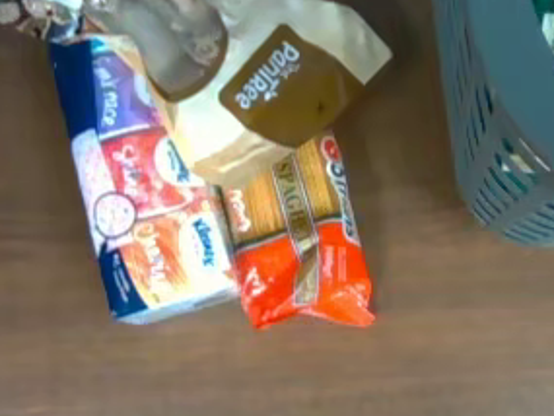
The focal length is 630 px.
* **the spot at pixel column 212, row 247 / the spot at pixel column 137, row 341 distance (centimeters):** 9
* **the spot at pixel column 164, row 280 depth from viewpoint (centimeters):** 39
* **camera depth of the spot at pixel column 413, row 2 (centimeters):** 47
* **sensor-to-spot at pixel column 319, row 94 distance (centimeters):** 40
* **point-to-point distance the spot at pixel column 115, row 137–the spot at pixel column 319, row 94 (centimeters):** 13
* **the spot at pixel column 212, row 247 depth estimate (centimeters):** 39
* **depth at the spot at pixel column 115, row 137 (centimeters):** 41
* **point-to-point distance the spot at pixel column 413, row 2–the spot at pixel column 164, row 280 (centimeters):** 27
